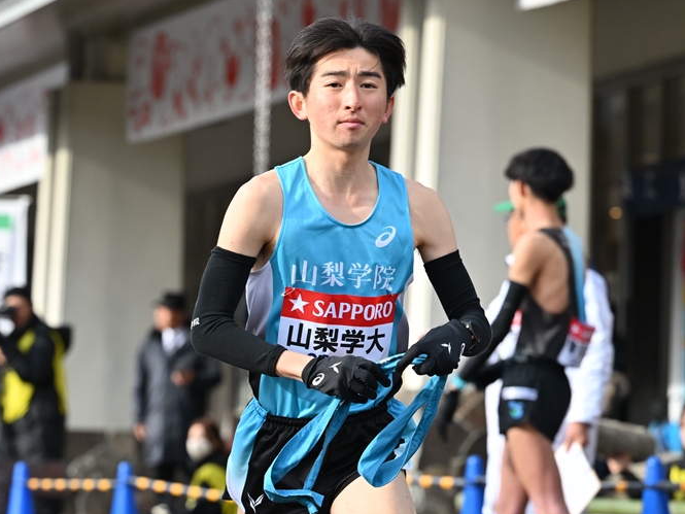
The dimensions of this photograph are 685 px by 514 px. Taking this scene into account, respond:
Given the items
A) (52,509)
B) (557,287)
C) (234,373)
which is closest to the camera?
(557,287)

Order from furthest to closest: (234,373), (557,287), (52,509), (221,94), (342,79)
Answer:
1. (234,373)
2. (221,94)
3. (52,509)
4. (557,287)
5. (342,79)

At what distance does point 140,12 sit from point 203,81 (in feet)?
11.4

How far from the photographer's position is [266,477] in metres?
7.25

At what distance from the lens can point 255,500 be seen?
24.2 ft

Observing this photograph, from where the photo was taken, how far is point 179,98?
86.2ft

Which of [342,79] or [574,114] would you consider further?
[574,114]

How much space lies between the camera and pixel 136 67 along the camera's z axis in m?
28.0

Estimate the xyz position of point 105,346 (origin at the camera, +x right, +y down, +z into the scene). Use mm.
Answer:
(-2472, 935, 30576)

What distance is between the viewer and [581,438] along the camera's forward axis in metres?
12.7

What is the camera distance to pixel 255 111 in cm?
2965

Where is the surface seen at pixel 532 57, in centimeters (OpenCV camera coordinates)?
(126, -133, 1943)

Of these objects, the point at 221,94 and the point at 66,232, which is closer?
the point at 221,94

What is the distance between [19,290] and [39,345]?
694 millimetres

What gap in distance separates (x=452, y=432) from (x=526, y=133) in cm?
216

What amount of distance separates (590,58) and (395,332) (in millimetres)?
12457

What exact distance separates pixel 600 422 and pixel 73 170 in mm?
12932

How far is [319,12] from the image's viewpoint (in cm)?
2182

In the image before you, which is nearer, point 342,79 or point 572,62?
point 342,79

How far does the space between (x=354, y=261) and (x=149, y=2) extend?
20622mm

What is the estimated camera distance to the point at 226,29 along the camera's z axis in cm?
2496

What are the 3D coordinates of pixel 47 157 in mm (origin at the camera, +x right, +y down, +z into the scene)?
(-3138, -1064, 31206)

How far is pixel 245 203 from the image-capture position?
7.11m
